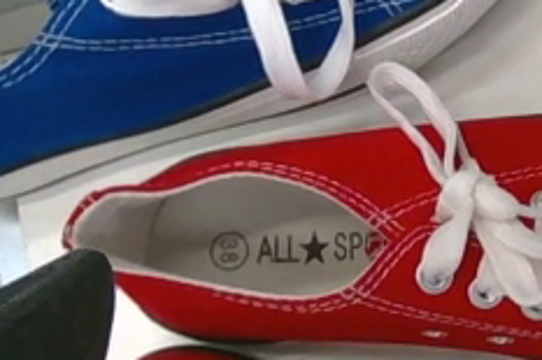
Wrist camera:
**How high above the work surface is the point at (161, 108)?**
Roughly 0.032 m.

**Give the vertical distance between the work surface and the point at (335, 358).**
Roughly 0.000 m.

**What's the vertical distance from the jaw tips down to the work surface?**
Roughly 0.165 m.

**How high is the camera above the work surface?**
Roughly 0.313 m.

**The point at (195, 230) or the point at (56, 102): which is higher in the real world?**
The point at (56, 102).

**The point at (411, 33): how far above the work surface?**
Roughly 0.030 m.

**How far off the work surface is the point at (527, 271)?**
Roughly 0.076 m.

